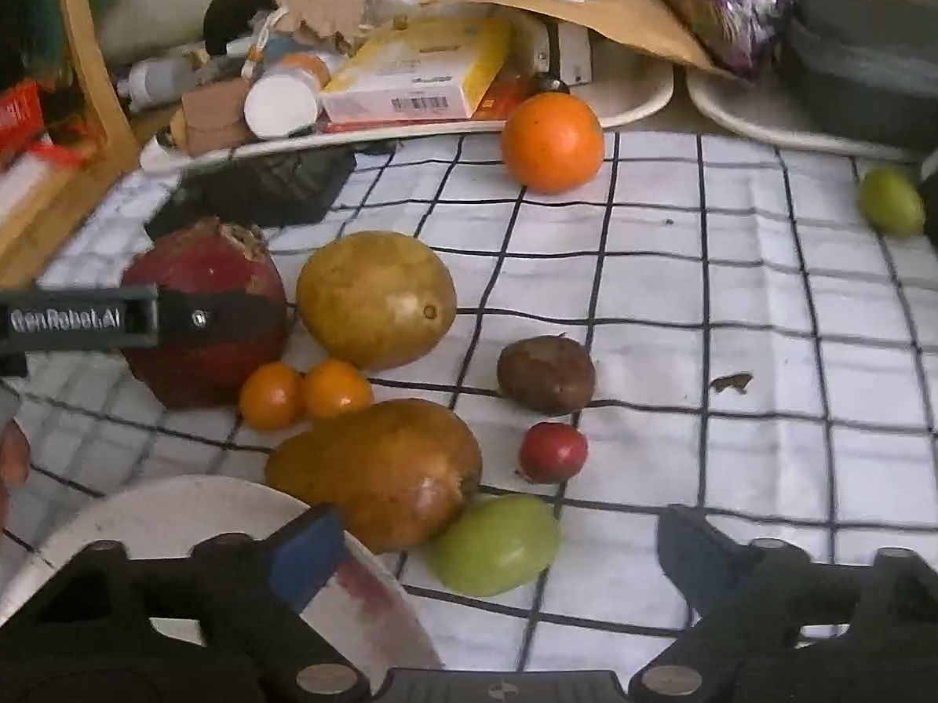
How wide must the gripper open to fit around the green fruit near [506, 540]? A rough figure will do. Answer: ~27 millimeters
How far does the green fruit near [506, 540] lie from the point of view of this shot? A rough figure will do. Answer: ~163 millimeters
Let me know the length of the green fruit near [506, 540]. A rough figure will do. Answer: ~39 millimeters
